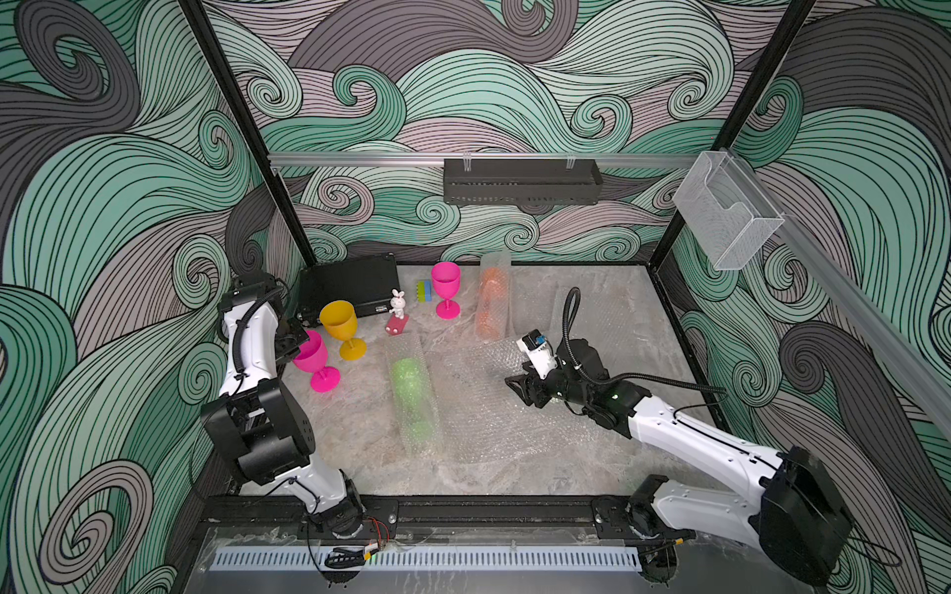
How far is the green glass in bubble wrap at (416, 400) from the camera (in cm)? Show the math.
Physical size: about 28.6 cm
Edges: (404, 340), (428, 459)
Size in pixels = sqrt((428 - 404)^2 + (459 - 340)^2) = 121 px
Focal length: about 360 px
Depth = focal length * physical size / size in pixels = 360 * 28.6 / 121 = 85.1 cm
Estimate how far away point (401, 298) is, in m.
1.035
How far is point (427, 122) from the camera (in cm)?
92.0
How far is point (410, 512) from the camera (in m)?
0.768
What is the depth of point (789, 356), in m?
0.767
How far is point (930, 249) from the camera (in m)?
0.531
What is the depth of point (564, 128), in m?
0.924
